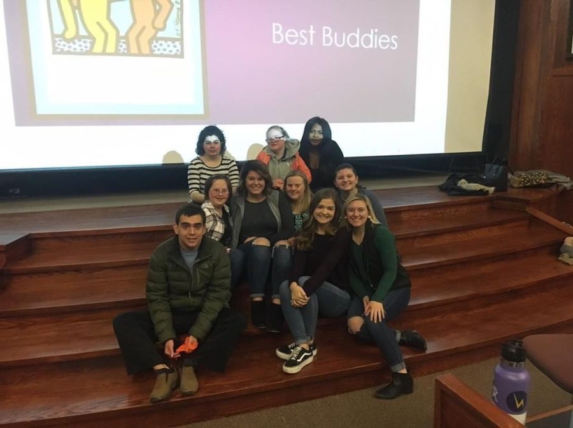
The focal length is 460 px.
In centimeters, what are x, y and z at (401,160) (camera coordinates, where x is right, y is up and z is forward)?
(107, 50, 429)

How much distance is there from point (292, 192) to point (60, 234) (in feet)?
4.59

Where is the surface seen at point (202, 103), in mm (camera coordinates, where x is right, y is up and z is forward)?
(-649, 848, 3555)

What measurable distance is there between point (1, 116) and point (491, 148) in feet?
14.1

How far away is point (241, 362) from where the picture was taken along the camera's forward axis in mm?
2205

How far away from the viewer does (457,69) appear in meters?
4.36

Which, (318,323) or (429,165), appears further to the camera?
(429,165)

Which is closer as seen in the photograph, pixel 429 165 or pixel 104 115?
pixel 104 115

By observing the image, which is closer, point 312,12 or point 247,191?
point 247,191

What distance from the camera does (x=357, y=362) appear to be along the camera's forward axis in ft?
7.22

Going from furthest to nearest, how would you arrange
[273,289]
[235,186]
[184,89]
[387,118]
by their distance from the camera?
1. [387,118]
2. [184,89]
3. [235,186]
4. [273,289]

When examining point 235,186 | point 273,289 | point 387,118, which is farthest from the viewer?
point 387,118

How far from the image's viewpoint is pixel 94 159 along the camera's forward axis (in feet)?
11.2

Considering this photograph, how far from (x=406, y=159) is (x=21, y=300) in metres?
3.28

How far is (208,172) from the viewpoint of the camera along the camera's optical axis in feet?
9.53

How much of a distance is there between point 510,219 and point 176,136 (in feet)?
8.66

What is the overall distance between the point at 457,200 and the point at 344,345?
1.84 metres

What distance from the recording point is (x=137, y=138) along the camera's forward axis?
3.47 meters

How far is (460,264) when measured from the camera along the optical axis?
3.04 m

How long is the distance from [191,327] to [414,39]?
10.8 feet

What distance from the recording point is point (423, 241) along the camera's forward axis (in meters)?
3.21

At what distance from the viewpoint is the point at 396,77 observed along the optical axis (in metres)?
4.10

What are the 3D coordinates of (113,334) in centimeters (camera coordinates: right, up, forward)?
(-84, -59, 225)
